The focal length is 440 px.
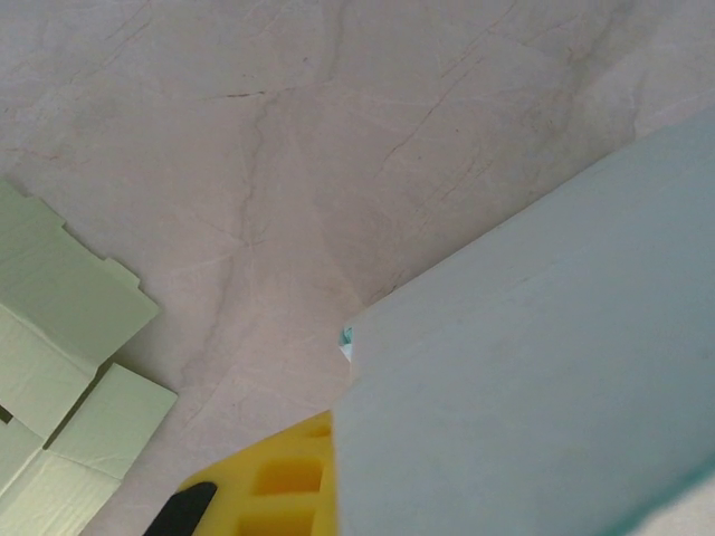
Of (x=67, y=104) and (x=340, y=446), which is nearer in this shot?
(x=340, y=446)

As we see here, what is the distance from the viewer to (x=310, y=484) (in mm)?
72

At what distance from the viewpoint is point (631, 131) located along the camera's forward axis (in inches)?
7.97

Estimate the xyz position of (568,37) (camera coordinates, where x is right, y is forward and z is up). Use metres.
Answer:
(0.099, 0.198, 0.106)

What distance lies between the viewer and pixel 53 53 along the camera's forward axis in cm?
19.9

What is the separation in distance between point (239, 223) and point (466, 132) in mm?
114

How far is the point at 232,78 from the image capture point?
0.200 metres

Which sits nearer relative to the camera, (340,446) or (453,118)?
(340,446)

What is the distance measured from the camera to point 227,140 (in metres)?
0.203

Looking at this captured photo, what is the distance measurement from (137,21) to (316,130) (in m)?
0.095

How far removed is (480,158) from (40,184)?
0.207 m

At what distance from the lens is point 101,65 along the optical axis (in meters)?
0.200

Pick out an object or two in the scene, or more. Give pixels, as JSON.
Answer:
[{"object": "panel", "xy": [525, 391]}]

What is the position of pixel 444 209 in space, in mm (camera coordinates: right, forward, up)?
(44, 206, 28)

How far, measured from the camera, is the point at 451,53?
199mm

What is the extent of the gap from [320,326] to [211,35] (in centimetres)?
14.4

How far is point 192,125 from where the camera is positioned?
0.664 feet
